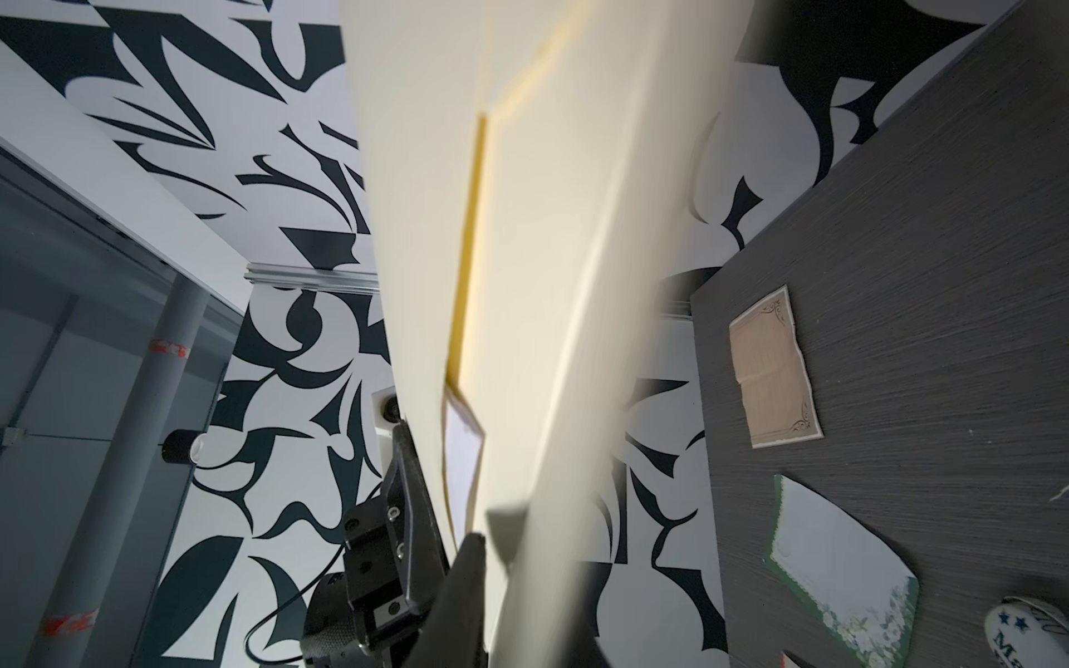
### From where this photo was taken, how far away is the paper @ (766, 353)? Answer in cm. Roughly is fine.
54 centimeters

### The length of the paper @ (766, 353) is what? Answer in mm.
192 millimeters

